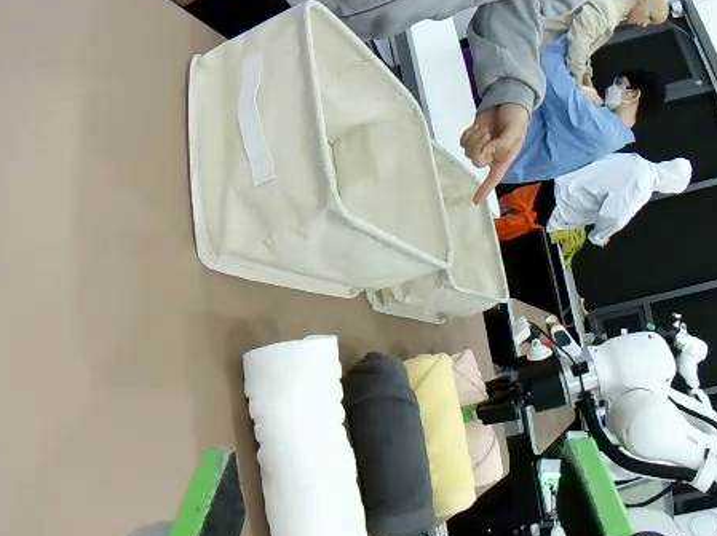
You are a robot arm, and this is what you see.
What is the depth separation between the spot at (141, 262) and the spot at (179, 27), the farther of the two? -> The spot at (179, 27) sits 105 millimetres further back.
Can you tell how far the spot at (353, 410) is from the camera? -> Depth: 596 millimetres.
I want to know how far the spot at (179, 27) is from the spot at (141, 262). -> I'd say 256 millimetres.
What's the depth of the spot at (534, 490) in this frame? -> I'd say 1864 millimetres.
Between the spot at (101, 21) and the spot at (674, 145), which is at greater depth? -> My answer is the spot at (674, 145).
Can you tell how far the spot at (93, 337) is from the camera? -> Roughly 358 millimetres.
